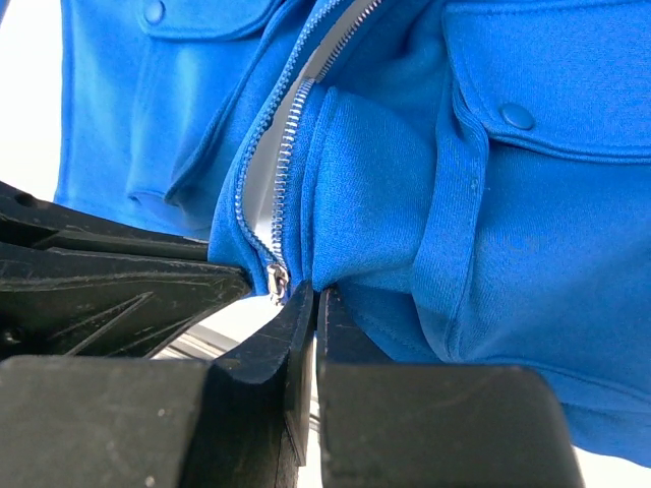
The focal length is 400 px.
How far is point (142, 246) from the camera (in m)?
0.153
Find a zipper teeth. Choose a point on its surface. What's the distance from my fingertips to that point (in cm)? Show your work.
Where the fingertips would meet: at (318, 292), depth ≈ 14.9 cm
Zipper teeth: at (290, 131), depth ≈ 13.7 cm
Forward = object depth - fingertip depth = 13.7 - 14.9 = -1.2 cm
Right of the fingertips ≈ -0.9 cm
Down from the fingertips ≈ -5.7 cm
Total distance = √(forward² + right² + down²) = √((-1.2)² + (-0.9)² + (-5.7)²) = 5.9 cm
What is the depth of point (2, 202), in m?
0.139
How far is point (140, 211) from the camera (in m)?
0.271
